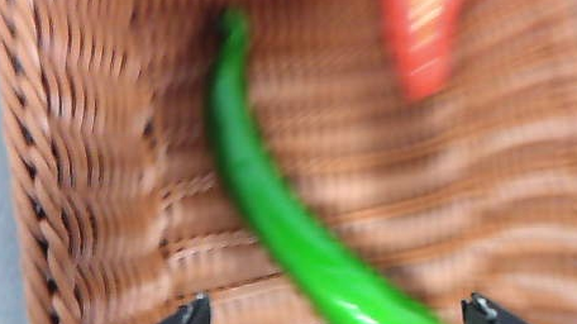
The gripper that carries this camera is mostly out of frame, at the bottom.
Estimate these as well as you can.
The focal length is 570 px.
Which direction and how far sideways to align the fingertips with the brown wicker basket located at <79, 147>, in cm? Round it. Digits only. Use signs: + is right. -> -8
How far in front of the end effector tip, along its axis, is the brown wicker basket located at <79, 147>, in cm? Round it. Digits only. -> 6
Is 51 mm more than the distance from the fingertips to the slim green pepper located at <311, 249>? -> Nope
